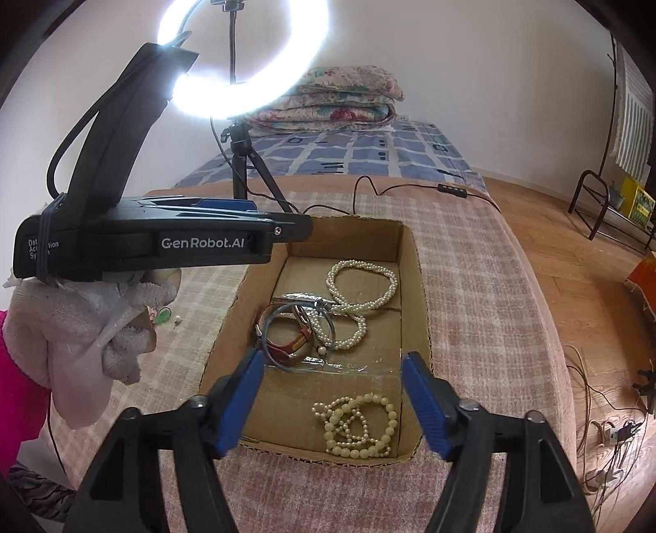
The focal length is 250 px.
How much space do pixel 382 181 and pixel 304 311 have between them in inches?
15.91

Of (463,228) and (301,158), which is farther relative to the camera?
(301,158)

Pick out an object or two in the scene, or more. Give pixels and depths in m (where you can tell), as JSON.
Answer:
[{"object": "lit ring light", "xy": [247, 56]}, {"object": "pink checked cover", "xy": [471, 287], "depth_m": 0.299}]

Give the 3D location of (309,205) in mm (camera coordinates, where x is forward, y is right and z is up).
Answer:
(463, -39, 152)

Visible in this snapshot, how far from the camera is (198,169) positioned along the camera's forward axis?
32.12 inches

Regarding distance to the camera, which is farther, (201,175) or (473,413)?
(201,175)

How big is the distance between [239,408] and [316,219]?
0.871 ft

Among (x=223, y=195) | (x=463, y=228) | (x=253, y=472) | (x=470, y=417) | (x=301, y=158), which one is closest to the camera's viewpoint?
(x=470, y=417)

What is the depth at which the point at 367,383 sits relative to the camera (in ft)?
0.727

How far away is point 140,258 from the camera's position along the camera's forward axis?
0.234 feet

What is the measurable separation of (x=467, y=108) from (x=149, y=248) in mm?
1738

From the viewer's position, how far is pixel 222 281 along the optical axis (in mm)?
339

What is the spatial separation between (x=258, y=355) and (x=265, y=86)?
12.28 inches

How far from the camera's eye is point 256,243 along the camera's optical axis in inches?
4.19

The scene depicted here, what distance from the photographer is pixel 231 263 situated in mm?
100

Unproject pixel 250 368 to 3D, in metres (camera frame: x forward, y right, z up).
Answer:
(0.099, -0.033, -0.035)

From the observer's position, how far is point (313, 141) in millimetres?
869

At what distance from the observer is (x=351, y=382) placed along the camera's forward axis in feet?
0.734
